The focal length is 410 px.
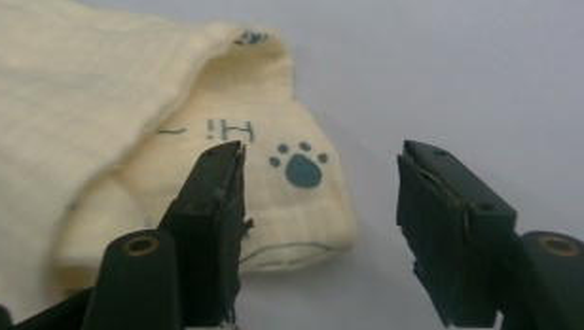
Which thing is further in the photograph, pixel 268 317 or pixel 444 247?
pixel 268 317

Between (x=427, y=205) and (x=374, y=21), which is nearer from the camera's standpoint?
(x=427, y=205)

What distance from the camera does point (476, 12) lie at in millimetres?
179

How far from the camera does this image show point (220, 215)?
7.4cm

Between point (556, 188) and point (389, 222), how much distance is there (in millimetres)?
60

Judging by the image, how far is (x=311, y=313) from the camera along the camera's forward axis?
129 mm

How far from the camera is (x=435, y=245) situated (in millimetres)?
81

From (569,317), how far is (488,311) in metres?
0.022

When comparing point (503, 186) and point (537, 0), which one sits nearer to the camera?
point (503, 186)

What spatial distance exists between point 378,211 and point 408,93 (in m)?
0.051

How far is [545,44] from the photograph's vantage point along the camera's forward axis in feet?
0.558

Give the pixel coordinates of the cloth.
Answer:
(29, 112)

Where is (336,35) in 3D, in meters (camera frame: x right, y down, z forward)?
(0.019, -0.057, 0.177)

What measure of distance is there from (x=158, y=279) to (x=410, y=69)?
0.138m

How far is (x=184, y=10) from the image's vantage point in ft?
0.614

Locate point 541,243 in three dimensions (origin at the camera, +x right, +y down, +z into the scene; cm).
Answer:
(4.1, 1.3, 6.8)

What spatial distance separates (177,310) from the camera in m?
0.057

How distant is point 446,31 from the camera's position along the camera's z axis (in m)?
0.176
